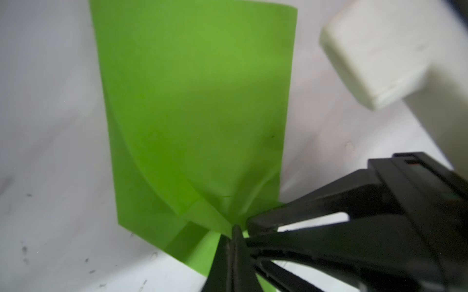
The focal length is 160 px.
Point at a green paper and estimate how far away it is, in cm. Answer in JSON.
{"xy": [195, 60], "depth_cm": 8.4}
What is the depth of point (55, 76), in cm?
6.9
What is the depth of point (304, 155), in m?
0.119
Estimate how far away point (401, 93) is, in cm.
4.9
